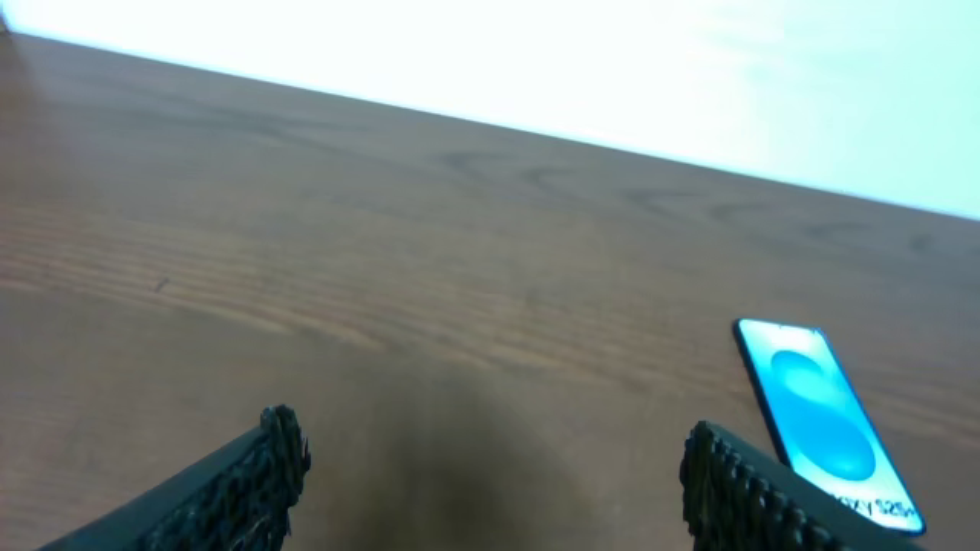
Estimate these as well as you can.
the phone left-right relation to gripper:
right
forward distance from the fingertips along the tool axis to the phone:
6.7 in
